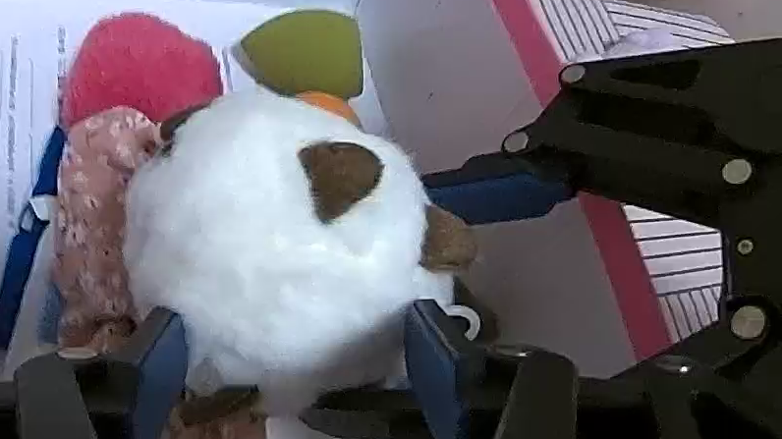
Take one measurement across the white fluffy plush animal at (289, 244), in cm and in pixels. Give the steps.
Physical size ≈ 6.7 cm
Endpoints: (217, 388), (350, 123)
Apparent size = √((350 − 217)² + (388 − 123)²) = 297 px
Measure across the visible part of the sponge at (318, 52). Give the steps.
Physical size ≈ 5.3 cm
Endpoints: (240, 47), (361, 56)
Apparent size = √((361 − 240)² + (56 − 47)²) = 121 px
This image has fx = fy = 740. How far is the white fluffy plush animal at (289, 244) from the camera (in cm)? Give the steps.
Depth = focal length × physical size / apparent size = 740 × 6.7 / 297 = 16.7 cm
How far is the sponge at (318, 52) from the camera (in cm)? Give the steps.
Depth = focal length × physical size / apparent size = 740 × 5.3 / 121 = 32.4 cm
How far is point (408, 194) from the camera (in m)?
0.166
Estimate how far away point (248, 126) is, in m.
0.162
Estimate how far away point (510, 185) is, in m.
0.184
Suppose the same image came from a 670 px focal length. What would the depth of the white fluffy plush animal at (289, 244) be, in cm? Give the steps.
Depth = focal length × physical size / apparent size = 670 × 6.7 / 297 = 15.1 cm
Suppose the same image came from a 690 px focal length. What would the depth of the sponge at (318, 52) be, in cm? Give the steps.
Depth = focal length × physical size / apparent size = 690 × 5.3 / 121 = 30.2 cm
